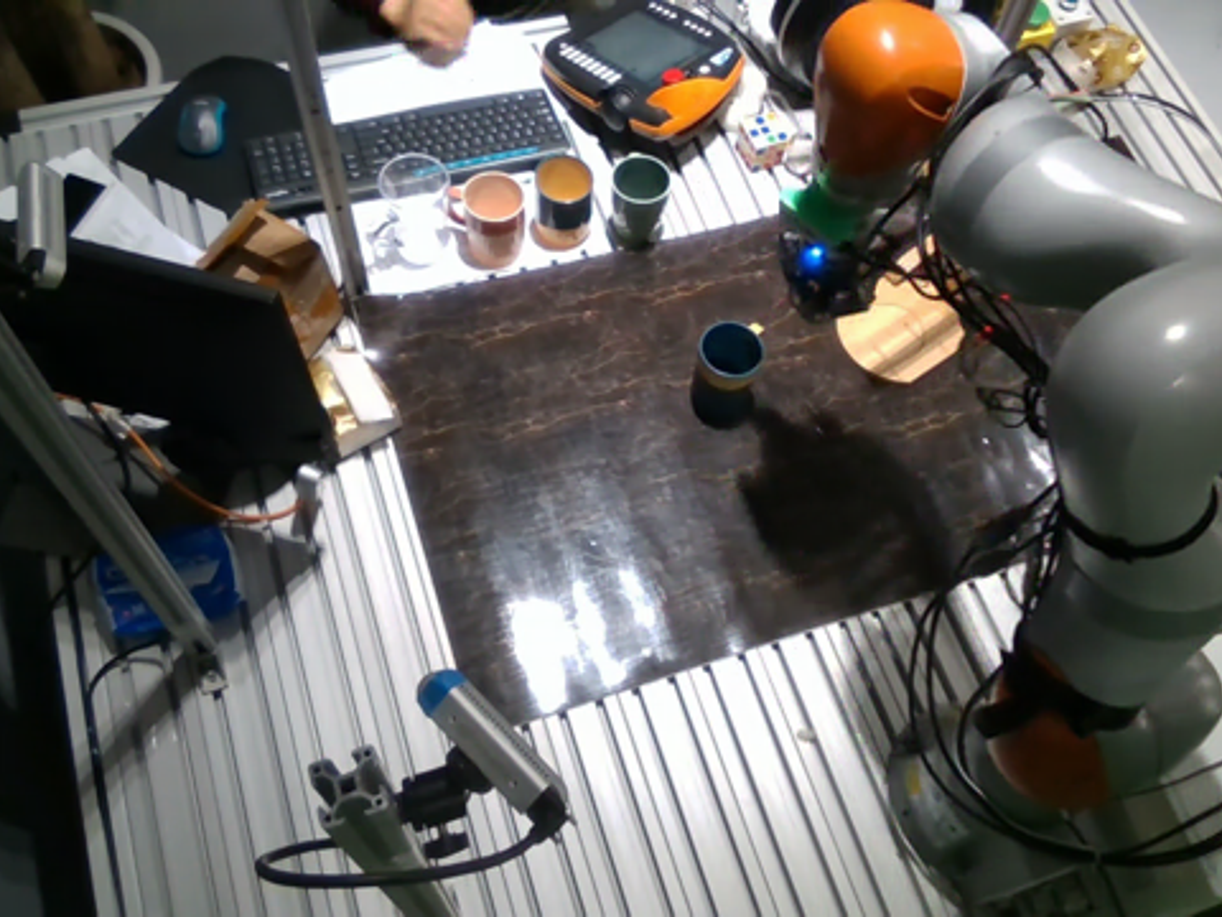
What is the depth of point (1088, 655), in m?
0.89
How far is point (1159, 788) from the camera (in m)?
0.96
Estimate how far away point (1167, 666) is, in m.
0.87
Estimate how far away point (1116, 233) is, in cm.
81.2
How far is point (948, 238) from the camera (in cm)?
90.0
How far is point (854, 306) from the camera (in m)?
1.25
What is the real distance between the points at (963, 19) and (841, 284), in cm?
31.4
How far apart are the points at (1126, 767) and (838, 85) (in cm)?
61.0
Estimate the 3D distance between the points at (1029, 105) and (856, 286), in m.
0.39
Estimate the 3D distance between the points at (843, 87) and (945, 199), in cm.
15.7
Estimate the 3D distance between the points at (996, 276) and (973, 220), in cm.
4.5
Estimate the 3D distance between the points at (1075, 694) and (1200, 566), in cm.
15.6
